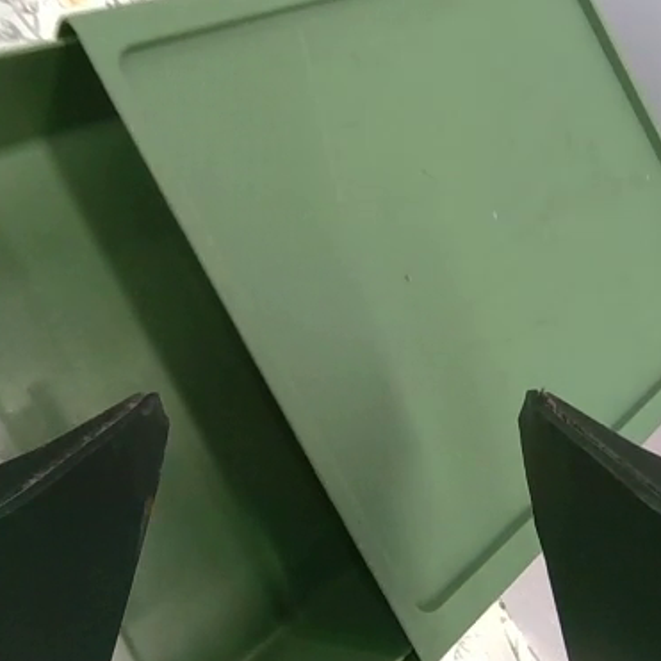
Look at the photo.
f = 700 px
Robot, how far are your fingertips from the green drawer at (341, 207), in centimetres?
About 6.9 centimetres.
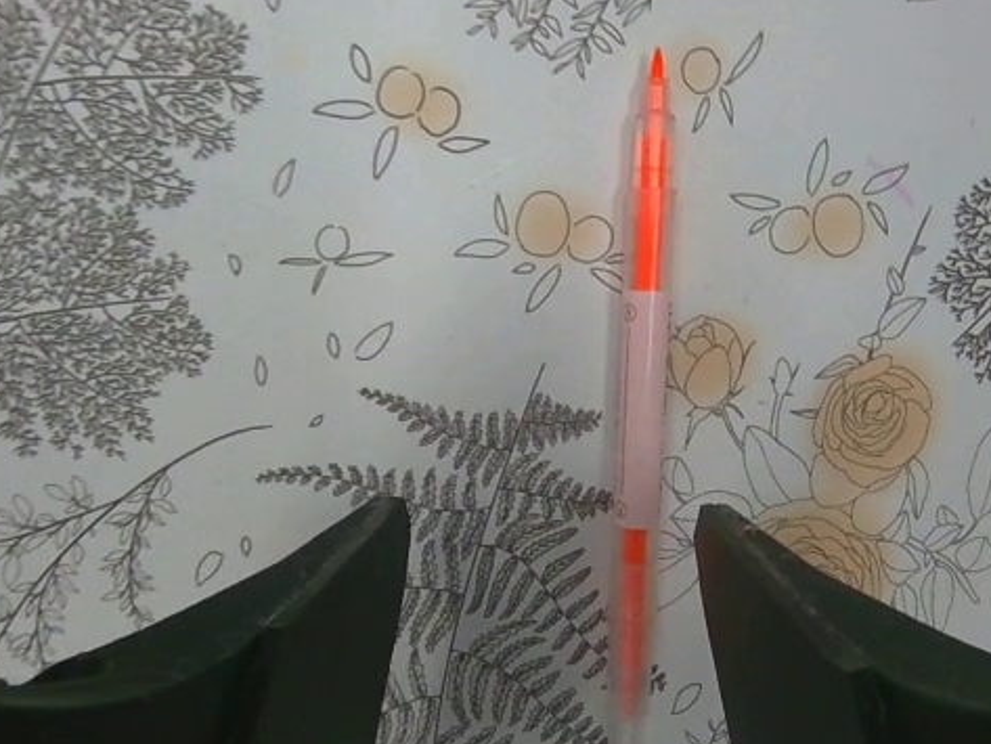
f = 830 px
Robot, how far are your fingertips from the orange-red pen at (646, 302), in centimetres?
About 4.6 centimetres.
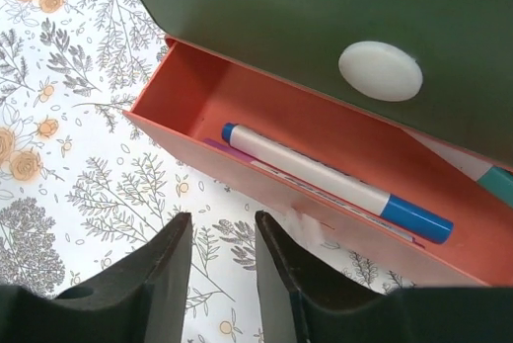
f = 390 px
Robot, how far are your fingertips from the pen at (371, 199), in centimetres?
About 8.1 centimetres.
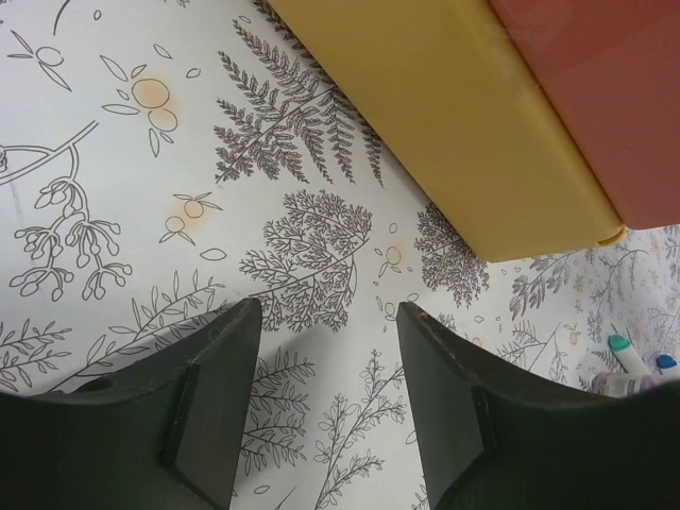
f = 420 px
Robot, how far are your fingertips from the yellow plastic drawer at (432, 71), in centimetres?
About 10.2 centimetres.
